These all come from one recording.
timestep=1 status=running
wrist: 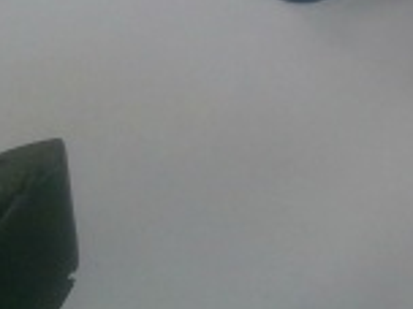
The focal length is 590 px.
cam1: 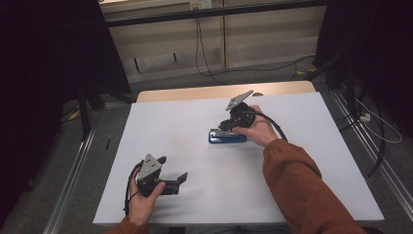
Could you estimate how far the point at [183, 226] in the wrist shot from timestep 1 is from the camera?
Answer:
177 millimeters
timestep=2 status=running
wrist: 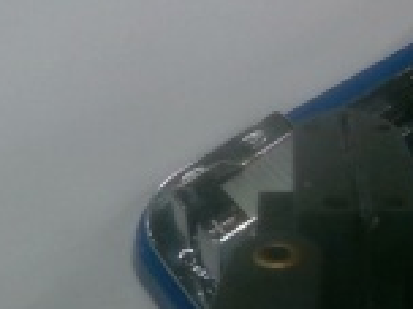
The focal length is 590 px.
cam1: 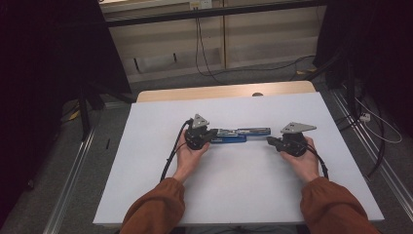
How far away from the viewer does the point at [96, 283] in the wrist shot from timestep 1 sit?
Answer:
167 millimeters
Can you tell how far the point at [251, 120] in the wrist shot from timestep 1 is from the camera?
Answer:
204 millimeters
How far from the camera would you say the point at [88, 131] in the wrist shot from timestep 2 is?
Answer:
173 millimeters
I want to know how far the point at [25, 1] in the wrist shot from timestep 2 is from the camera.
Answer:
210 millimeters
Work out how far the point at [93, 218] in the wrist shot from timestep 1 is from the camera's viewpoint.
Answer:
182 millimeters
